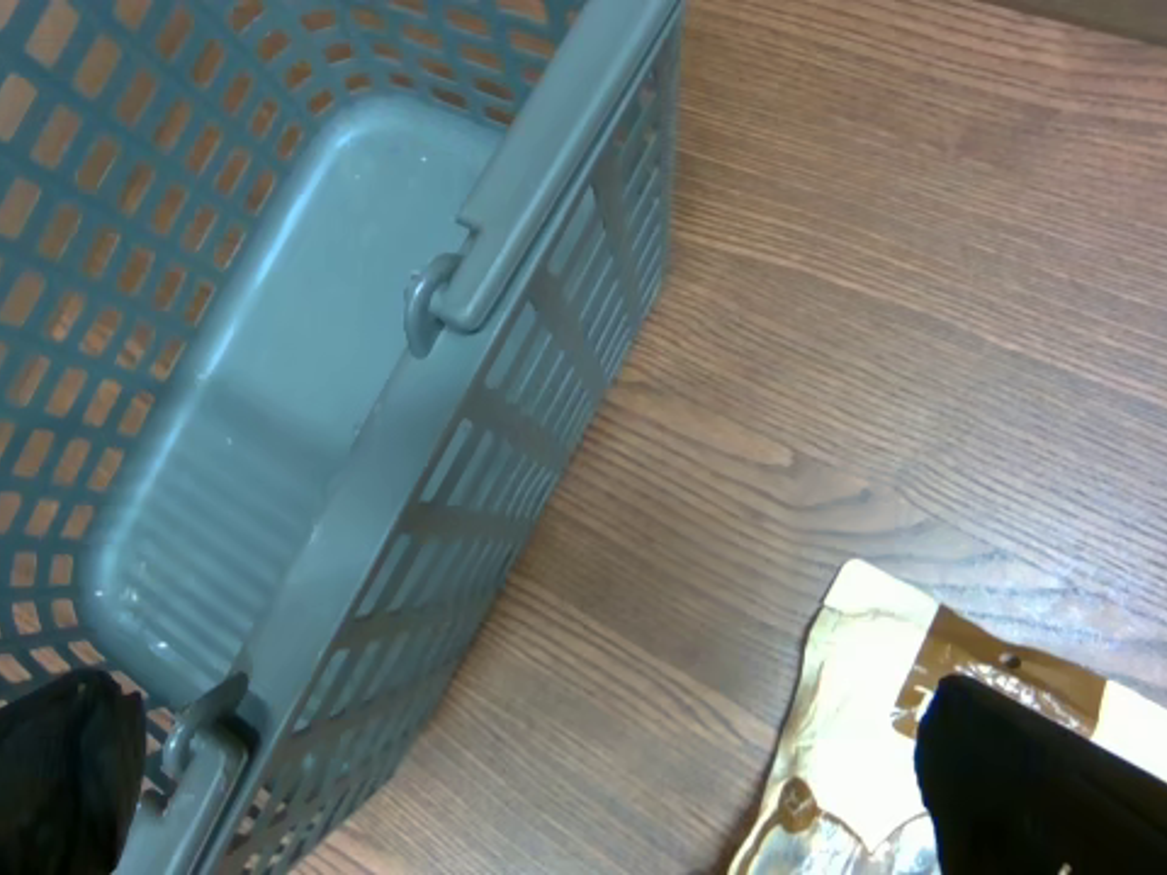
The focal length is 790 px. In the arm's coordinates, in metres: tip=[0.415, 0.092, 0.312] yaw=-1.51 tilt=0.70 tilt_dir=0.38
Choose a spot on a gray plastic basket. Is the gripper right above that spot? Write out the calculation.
Gray plastic basket: at (195, 271)
Going straight down, the gripper lands at: (670, 630)
Offset right in the image ≈ -0.249 m
Offset up in the image ≈ 0.192 m
Image right, in the arm's axes = (cos(yaw), sin(yaw)) = (cos(-1.51), sin(-1.51)) = (0.061, -0.998)
Image up, in the arm's axes = (-sin(yaw), cos(yaw)) = (0.998, 0.061)
Move = offset right × image right + offset up × image up = -0.249 × (0.061, -0.998) + 0.192 × (0.998, 0.061) = (0.176, 0.260) m
Goal = tip + move = (0.415, 0.092) + (0.176, 0.260) = (0.591, 0.352) m
Distance to move = √(0.176² + 0.260²) = 0.314 m
Lined up (within 0.02 m)? 0.314 ≥ 0.02, so no
